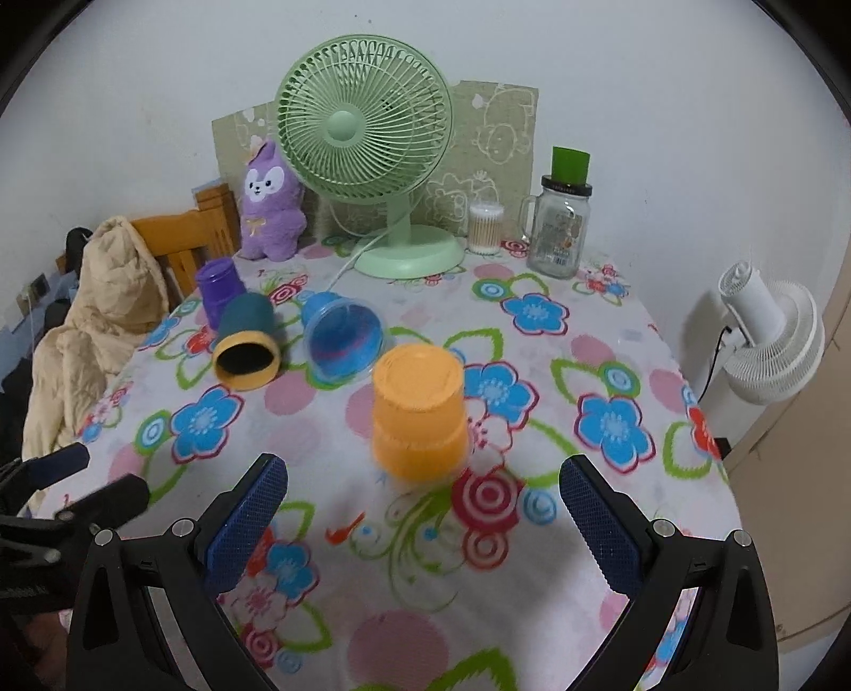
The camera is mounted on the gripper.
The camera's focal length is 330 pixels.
Prompt: To increase the gap between the orange cup @ x=420, y=442 and the purple cup @ x=219, y=284 by moving only the orange cup @ x=420, y=442, do I sweep it left or right in the image?
Response: right

Prompt: If I crop a thin strip at a time from the right side, which of the purple cup @ x=219, y=284 or the orange cup @ x=420, y=442 stays in the picture longer?
Response: the purple cup

Prompt: From the middle of the image, which direction, left or right, should a sideways sweep go so that it reaches the border having never met the plush toy?
Response: right

Prompt: Ranked by vertical place in the image, with rank 1 nearest the top edge, which of the green fan or the purple cup @ x=219, y=284 has the lower-numbered rank?
Response: the green fan

Prompt: With fake shallow focus locked on the nearest part of the scene, which of the orange cup @ x=420, y=442 or the plush toy would look softer?
Response: the plush toy

Prompt: To bring the camera into contact with one of the orange cup @ x=420, y=442 or the plush toy, which needs less travel?
Response: the orange cup

